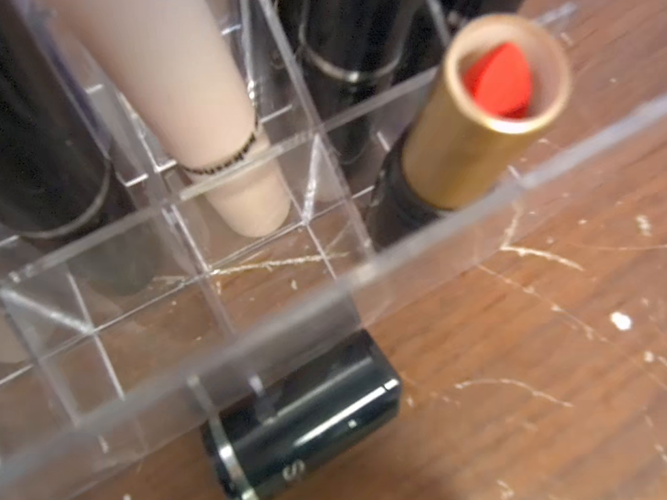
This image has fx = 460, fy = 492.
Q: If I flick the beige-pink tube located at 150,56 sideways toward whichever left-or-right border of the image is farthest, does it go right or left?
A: right
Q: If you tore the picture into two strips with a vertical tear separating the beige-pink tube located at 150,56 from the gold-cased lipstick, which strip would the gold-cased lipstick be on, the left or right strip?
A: right
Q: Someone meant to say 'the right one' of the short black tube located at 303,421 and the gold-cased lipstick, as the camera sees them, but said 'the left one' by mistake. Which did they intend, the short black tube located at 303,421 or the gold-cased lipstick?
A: the gold-cased lipstick
